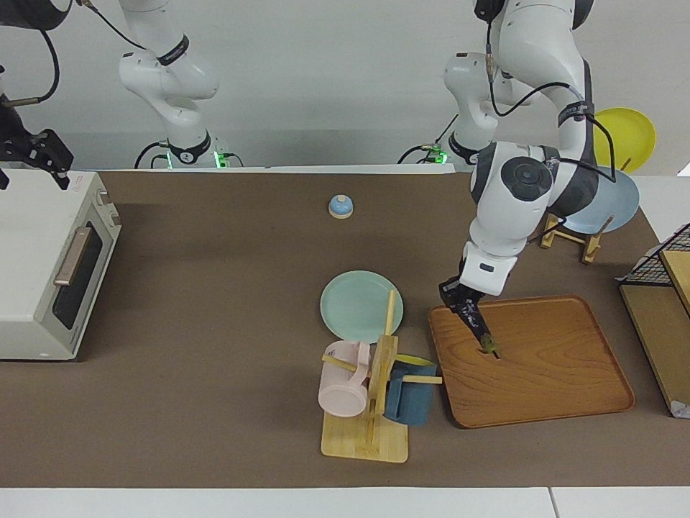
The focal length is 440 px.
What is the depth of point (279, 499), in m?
0.771
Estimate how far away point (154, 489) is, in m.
0.776
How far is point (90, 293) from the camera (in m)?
0.953
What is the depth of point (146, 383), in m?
0.887
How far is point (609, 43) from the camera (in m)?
1.618
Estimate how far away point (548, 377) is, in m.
0.904
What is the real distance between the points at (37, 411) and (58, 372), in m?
0.080
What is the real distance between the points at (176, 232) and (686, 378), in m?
1.171
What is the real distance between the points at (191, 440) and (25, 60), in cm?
153.9
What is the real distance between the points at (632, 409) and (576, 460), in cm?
16.9
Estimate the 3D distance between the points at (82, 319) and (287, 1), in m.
1.176
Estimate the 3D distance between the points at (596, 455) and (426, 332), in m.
0.378
